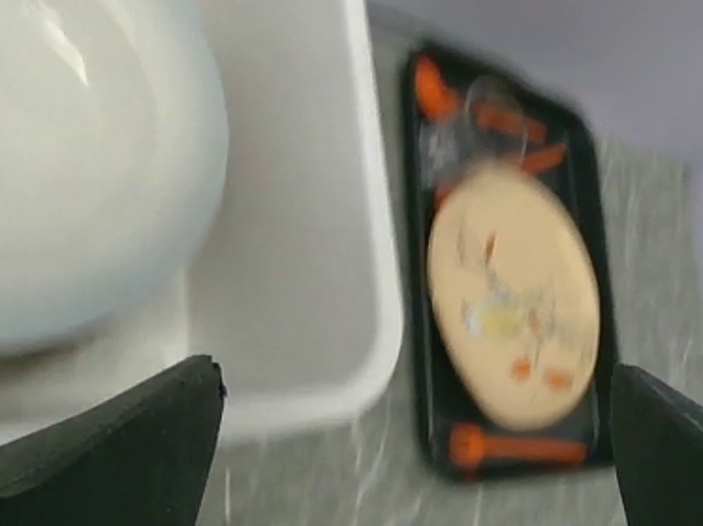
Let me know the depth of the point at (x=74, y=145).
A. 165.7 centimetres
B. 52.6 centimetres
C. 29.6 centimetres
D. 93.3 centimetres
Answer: C
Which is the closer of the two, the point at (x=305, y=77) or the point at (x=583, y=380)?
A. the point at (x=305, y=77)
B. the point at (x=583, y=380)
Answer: A
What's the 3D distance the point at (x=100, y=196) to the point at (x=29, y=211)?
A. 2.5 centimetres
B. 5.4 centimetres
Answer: A
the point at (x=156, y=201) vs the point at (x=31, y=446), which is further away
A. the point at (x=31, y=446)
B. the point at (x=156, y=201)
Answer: B
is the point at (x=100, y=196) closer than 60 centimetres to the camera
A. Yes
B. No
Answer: A
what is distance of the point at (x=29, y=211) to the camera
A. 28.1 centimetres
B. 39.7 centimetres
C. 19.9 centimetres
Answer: A
